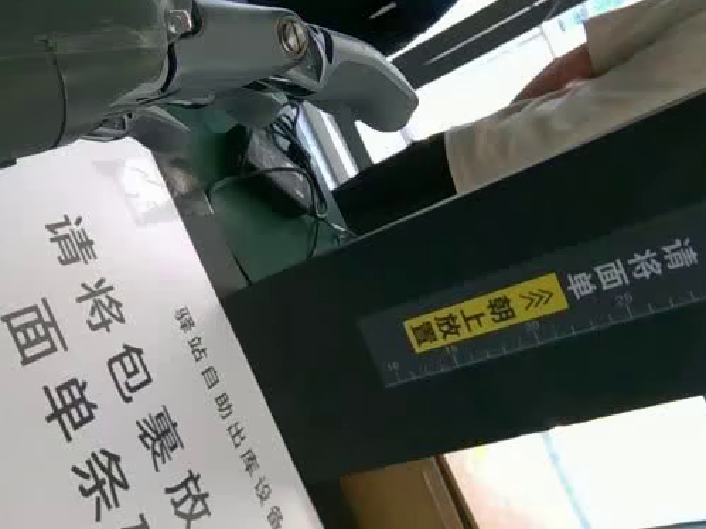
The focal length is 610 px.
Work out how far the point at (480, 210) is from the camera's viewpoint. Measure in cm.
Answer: approx. 35 centimetres
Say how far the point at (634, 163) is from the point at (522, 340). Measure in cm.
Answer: approx. 11 centimetres
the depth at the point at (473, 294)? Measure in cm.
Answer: approx. 36 centimetres
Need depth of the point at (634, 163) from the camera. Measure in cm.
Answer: approx. 33 centimetres
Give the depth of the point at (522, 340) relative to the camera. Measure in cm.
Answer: approx. 36 centimetres
